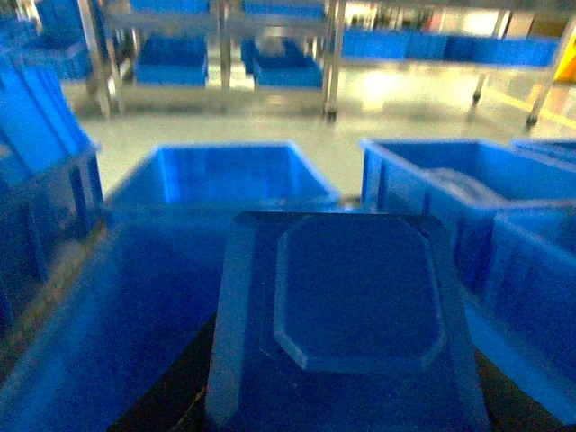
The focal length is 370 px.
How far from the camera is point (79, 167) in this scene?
69.8 centimetres

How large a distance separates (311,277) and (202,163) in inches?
32.97

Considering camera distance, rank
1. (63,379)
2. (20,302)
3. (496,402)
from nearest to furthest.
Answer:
(496,402) < (63,379) < (20,302)

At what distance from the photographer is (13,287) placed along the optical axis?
0.488 m

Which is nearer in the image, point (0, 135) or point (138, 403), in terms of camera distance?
point (138, 403)

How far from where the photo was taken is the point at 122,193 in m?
0.551

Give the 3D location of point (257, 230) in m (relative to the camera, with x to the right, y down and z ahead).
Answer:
(-0.008, 0.001, 0.070)

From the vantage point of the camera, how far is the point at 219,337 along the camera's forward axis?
2.44 inches

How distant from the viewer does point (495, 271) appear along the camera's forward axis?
47.5cm

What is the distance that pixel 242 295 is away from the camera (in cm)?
6.4

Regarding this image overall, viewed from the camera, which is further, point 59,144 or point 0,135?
point 59,144

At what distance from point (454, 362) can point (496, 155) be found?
0.984 m

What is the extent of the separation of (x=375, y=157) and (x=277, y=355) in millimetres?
792

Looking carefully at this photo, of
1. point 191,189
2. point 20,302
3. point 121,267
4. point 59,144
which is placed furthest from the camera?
point 191,189

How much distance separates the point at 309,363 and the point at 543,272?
43.7 cm

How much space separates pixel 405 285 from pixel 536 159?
0.893m

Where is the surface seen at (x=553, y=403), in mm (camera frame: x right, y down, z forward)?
(154, 107, 217)

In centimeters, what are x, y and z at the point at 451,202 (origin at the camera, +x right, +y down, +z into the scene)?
(22.8, -3.2, 53.7)

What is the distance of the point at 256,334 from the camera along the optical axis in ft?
0.202

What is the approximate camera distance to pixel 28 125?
1.927 feet

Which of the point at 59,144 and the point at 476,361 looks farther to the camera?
the point at 59,144

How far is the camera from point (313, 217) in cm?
7.4

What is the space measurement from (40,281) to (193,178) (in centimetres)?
39.8
